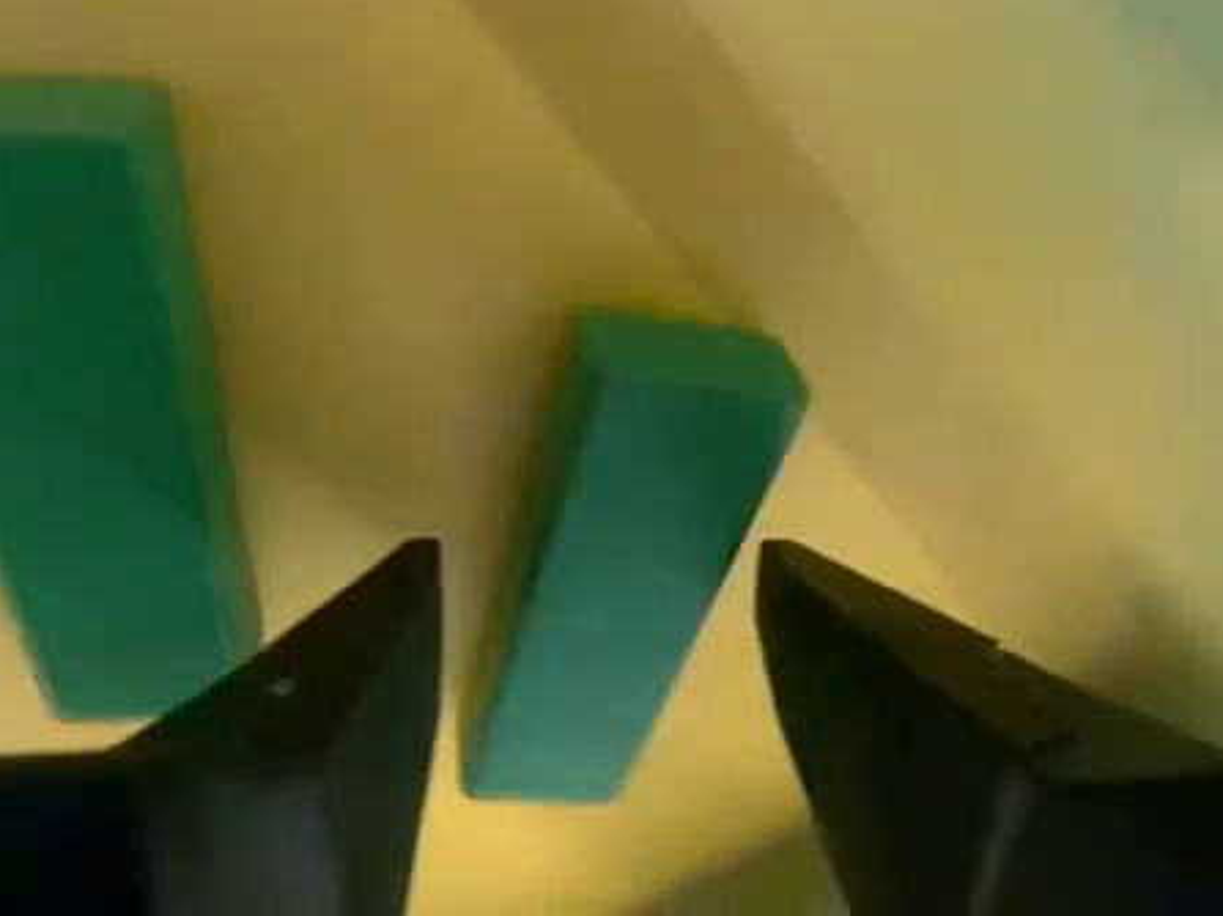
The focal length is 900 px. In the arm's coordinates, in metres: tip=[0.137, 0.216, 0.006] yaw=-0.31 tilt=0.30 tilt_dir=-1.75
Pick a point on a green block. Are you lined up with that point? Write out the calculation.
Green block: pixel (623, 558)
Spot straight below the gripper: (627, 569)
Gap right in the picture ≈ -0.001 m
Gap up in the picture ≈ 0.002 m
Picture right, in the arm's axes = (cos(yaw), sin(yaw)) = (cos(-0.31), sin(-0.31)) = (0.952, -0.305)
Picture up, in the arm's axes = (-sin(yaw), cos(yaw)) = (0.305, 0.952)
Move = gap right * picture right + gap up * picture up = -0.001 * (0.952, -0.305) + 0.002 * (0.305, 0.952) = (0.000, 0.002) m
Goal = tip + move = (0.137, 0.216) + (0.000, 0.002) = (0.137, 0.218) m
Distance to move = sqrt(0.000^2 + 0.002^2) = 0.002 m
Lined up (within 0.02 m)? 0.002 < 0.02, so yes
